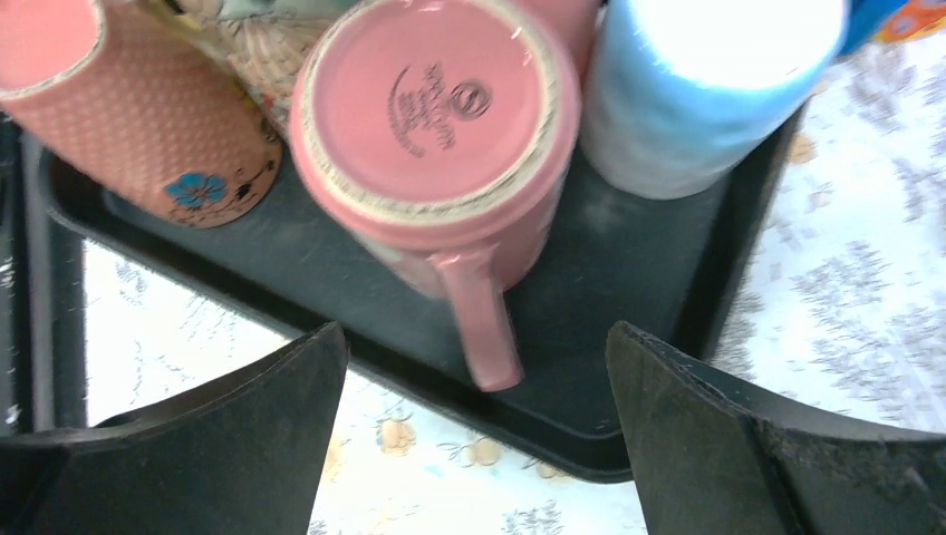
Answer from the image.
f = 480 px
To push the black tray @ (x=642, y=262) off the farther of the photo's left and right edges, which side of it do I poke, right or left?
Right.
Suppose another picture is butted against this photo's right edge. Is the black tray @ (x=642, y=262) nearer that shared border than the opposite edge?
Yes.
